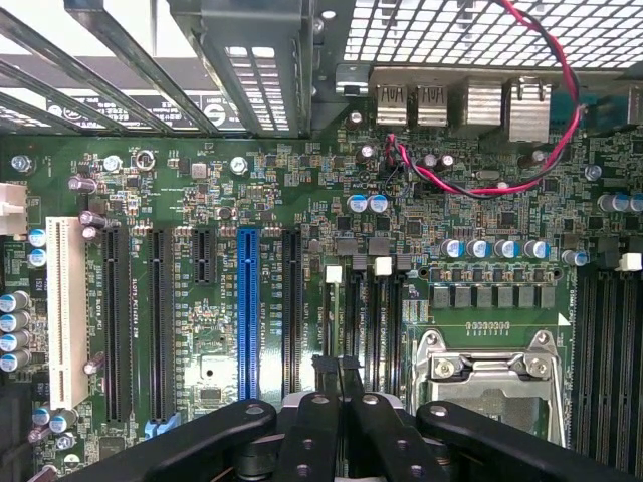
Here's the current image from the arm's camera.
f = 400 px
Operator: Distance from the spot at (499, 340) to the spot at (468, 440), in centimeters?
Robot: 11.5 cm
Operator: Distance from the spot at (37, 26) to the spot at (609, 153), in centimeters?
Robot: 22.9 cm
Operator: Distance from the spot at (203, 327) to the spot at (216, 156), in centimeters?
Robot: 8.1 cm
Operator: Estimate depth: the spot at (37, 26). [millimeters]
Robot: 87 mm
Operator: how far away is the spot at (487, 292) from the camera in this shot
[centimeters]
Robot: 18.6 cm
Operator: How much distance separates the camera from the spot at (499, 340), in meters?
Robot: 0.193 m
